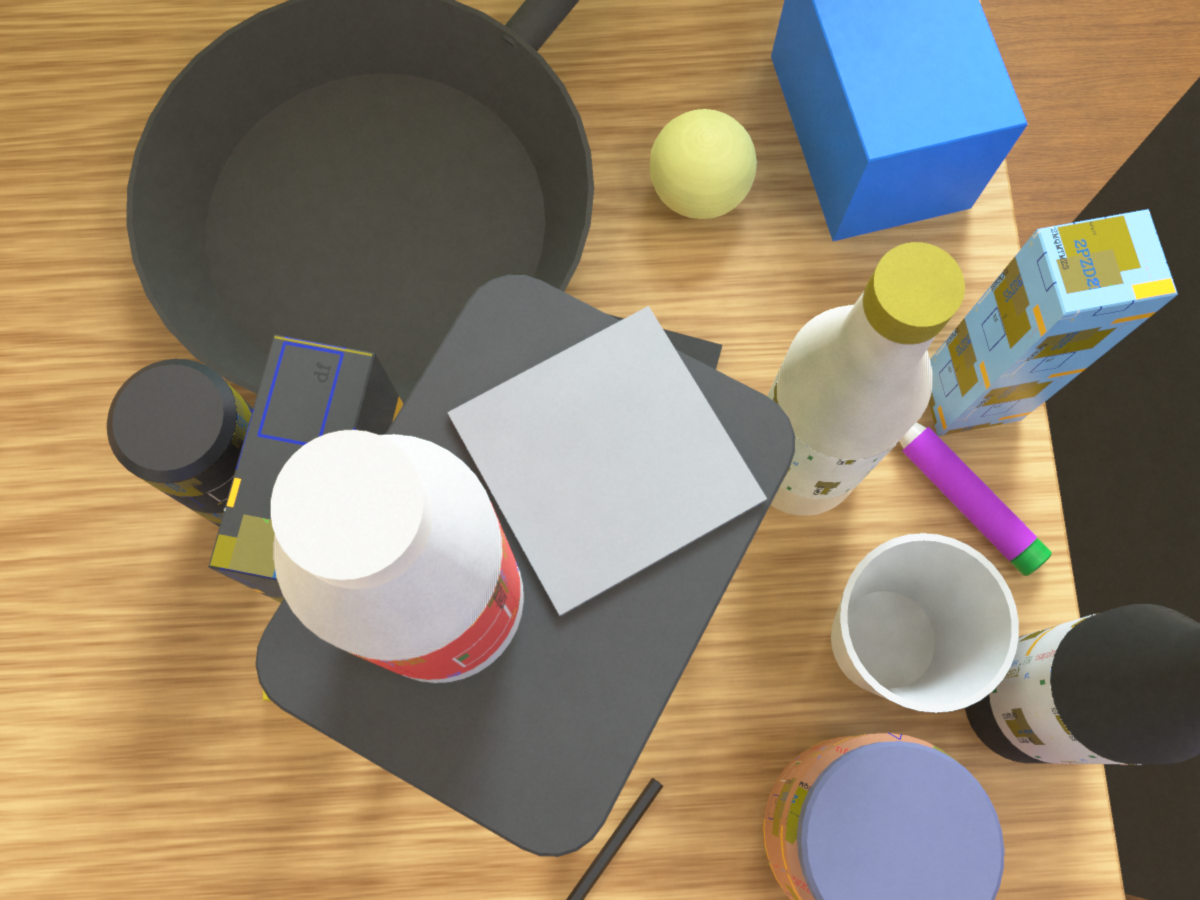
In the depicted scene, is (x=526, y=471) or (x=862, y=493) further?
(x=862, y=493)

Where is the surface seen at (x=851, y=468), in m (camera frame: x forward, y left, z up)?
(0.502, -0.109, -0.008)

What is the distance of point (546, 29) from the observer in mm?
626

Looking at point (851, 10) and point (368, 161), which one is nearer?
point (851, 10)

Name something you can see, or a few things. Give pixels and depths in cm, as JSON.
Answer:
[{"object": "ball", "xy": [703, 164], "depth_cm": 59.1}, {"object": "bottle", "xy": [395, 555], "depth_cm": 22.6}]

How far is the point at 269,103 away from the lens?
652 mm

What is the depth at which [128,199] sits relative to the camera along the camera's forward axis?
59.6 centimetres

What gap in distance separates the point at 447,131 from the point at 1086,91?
4.016ft

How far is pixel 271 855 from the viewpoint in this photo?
1.825 ft

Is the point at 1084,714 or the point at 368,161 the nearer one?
the point at 1084,714

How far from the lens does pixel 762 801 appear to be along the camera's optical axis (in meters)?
0.562

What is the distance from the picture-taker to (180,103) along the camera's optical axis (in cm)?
61.7

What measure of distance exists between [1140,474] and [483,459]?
3.385 ft

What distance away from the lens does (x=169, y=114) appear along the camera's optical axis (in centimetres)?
61.4

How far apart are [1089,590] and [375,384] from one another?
1.124 m

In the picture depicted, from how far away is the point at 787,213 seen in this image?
643 mm

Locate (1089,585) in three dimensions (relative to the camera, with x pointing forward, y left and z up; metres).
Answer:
(1.348, -0.567, -0.157)
